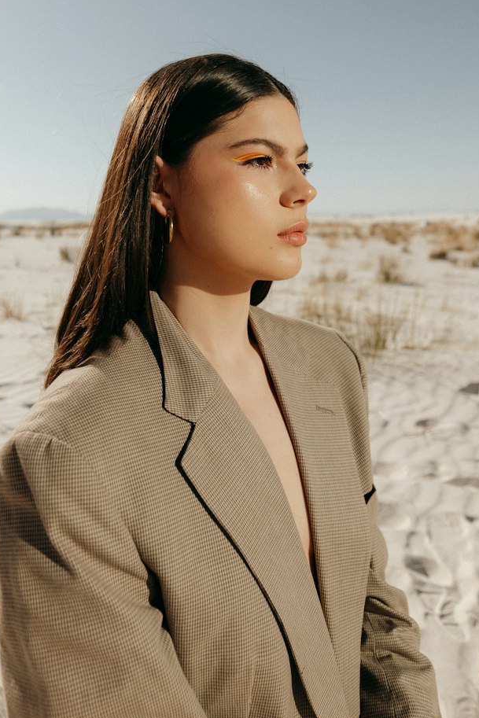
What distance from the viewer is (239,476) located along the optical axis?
3.58ft

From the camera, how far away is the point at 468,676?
7.52 ft

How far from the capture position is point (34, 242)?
20375 mm

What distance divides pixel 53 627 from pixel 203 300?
694mm

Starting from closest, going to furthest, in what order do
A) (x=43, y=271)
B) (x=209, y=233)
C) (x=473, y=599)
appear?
(x=209, y=233) < (x=473, y=599) < (x=43, y=271)

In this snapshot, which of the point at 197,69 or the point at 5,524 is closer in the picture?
the point at 5,524

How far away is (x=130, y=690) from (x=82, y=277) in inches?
30.5

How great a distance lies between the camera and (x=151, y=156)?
1224 millimetres

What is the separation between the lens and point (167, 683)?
2.96 ft

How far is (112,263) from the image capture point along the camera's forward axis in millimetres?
1208

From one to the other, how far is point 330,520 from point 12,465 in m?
0.65

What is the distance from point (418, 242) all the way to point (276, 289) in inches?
389

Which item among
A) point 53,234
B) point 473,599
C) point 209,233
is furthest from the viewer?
point 53,234

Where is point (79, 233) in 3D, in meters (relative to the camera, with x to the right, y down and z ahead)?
(-6.86, -5.36, 26.57)

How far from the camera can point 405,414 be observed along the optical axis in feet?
15.5

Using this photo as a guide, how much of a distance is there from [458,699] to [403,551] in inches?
33.1

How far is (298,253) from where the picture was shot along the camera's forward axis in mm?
1274

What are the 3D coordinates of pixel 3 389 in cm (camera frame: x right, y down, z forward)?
(-198, 25, 522)

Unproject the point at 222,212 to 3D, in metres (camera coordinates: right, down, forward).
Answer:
(-0.03, -0.28, 1.20)

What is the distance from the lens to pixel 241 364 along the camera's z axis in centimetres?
140

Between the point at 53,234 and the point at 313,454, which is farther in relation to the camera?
the point at 53,234

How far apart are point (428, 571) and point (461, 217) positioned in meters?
59.9

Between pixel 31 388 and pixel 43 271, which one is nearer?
pixel 31 388
